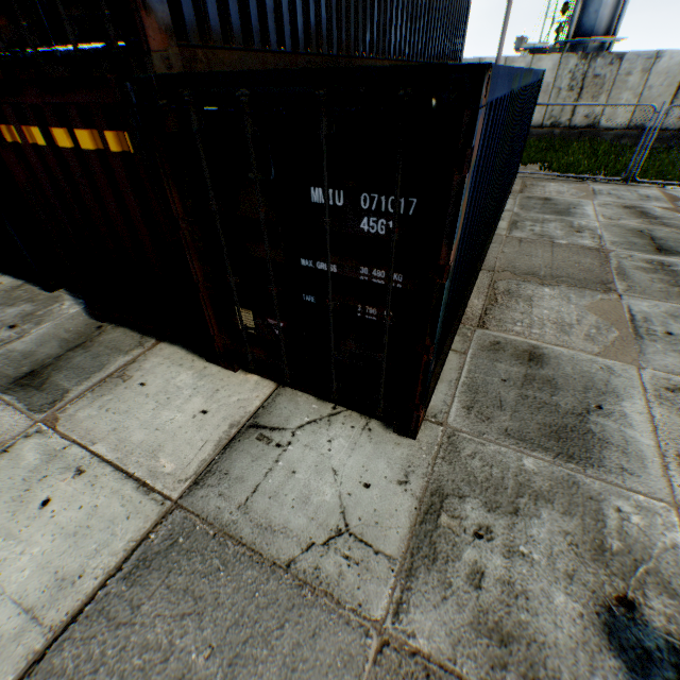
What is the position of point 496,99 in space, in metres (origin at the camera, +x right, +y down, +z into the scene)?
(1.27, -1.95, 2.75)

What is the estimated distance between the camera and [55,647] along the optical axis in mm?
2268

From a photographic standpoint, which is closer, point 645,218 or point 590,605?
point 590,605

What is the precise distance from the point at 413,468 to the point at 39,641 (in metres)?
3.01

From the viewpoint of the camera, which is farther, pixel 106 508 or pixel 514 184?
pixel 514 184

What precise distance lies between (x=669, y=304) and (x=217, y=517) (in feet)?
23.4

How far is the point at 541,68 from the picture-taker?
651 inches

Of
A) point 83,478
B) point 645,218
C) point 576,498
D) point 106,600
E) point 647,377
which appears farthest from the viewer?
point 645,218

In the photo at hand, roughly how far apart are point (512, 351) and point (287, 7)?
4.93 metres

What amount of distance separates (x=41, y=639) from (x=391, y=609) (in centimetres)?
239

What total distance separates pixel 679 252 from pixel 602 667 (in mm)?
8144

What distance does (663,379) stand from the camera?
13.5 feet

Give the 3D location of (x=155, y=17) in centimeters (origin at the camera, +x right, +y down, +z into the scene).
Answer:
(-141, -246, 260)

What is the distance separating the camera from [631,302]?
5504mm

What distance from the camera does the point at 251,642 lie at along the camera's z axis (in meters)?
2.27

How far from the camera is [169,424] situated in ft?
12.2

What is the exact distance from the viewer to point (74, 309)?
5652 mm

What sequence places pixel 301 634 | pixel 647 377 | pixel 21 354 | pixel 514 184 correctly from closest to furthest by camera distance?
pixel 301 634 < pixel 647 377 < pixel 21 354 < pixel 514 184

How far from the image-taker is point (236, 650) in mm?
2238

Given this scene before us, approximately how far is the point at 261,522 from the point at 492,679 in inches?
73.7

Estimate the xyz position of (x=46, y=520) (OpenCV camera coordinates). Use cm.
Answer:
(-253, 155, 293)

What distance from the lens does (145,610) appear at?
242 centimetres

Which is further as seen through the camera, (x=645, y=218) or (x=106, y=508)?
(x=645, y=218)
